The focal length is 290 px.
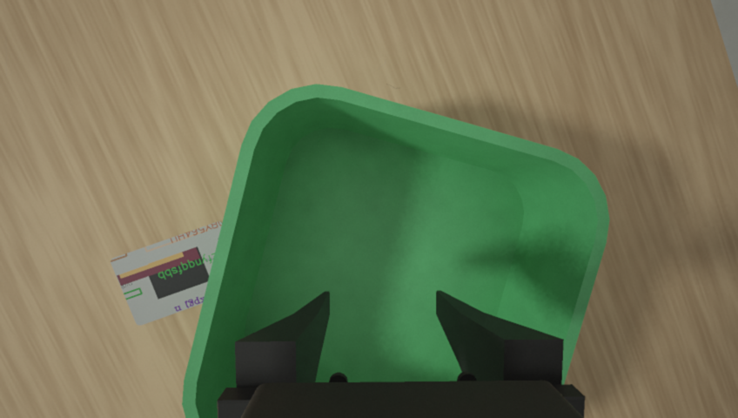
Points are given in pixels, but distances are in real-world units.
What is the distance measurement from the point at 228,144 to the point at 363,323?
0.17m

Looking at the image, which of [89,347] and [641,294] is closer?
[89,347]

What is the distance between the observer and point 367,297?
22.6cm

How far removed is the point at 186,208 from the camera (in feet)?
0.72

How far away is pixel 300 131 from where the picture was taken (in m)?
0.20

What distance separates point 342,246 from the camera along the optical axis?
223 millimetres

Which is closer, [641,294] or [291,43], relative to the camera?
[291,43]

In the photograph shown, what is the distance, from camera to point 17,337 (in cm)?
21.7

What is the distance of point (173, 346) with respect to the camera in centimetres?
22.3

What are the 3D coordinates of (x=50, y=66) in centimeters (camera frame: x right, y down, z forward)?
(-22.5, -10.0, 20.8)

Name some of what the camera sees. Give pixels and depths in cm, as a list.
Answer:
- card (167, 273): 21.9 cm
- bin (392, 238): 22.4 cm

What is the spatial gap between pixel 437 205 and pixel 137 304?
23.6cm

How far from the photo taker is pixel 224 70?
214 millimetres

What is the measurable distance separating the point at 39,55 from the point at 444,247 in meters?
0.32

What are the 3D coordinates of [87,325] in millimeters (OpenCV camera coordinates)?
(-209, 86, 219)

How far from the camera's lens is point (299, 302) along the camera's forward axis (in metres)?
0.22

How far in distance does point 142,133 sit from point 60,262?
0.11 m

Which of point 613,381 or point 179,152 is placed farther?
point 613,381
